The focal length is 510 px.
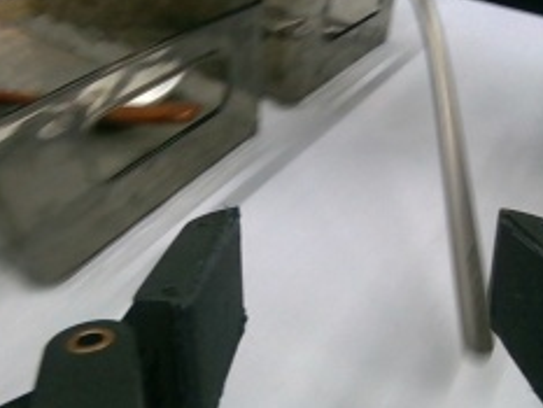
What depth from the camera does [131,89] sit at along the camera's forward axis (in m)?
0.202

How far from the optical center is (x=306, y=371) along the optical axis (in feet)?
0.605

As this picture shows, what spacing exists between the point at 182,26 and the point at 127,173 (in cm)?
11.7

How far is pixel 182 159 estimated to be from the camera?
247 millimetres

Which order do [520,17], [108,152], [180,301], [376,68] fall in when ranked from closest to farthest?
[180,301] < [108,152] < [376,68] < [520,17]

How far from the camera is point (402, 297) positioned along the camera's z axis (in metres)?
0.210

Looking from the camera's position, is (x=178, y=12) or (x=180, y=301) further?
(x=178, y=12)

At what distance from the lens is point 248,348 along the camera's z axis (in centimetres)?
19.2

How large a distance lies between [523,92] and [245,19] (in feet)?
0.719

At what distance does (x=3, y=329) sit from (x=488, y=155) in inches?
10.10

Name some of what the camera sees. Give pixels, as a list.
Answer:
- handle [453,190]

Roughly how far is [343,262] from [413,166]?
86 mm

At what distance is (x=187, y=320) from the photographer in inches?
2.82

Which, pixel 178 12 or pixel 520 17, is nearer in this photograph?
pixel 178 12

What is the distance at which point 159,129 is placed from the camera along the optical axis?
28.2 centimetres

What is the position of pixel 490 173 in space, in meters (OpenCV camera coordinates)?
(0.124, -0.017, 0.276)

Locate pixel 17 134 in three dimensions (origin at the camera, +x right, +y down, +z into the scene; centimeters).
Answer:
(-7.9, -2.2, 16.8)

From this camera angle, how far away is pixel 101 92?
189mm
